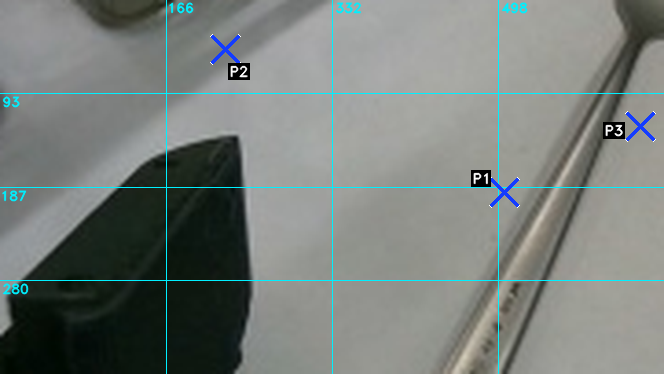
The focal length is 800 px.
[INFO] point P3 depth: 21.3 centimeters
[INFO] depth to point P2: 21.5 centimeters
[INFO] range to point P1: 20.2 centimeters
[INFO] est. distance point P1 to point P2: 8.2 centimeters
